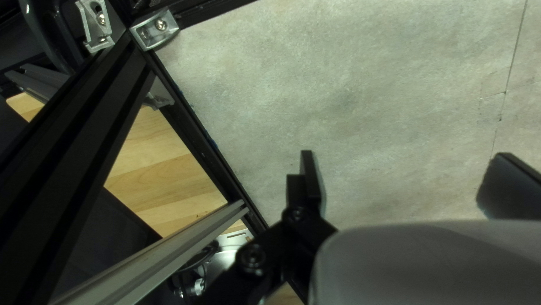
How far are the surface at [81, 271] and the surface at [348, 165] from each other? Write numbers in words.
five hundred one millimetres
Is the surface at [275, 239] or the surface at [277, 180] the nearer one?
the surface at [275, 239]
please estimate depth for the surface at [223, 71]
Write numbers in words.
two hundred seventy-six millimetres
